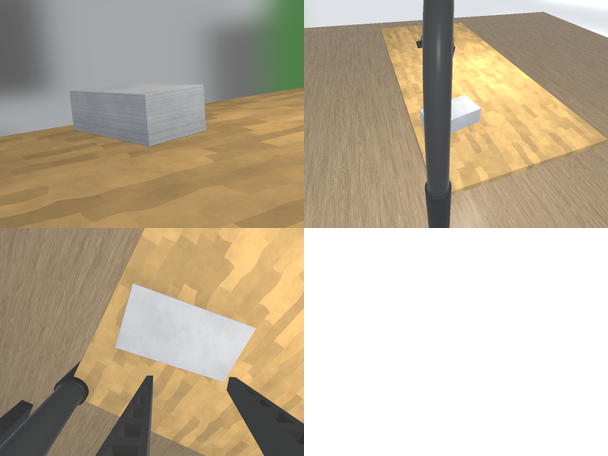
distance camera the box at (181, 334)
Answer:
about 28.1 cm
How far would I have to move to get from the box at (181, 334) to the surface at (38, 247) in a straight line?
Answer:
about 132.6 cm
Quick one: depth of the surface at (149, 268)?
Answer:
about 31.6 cm
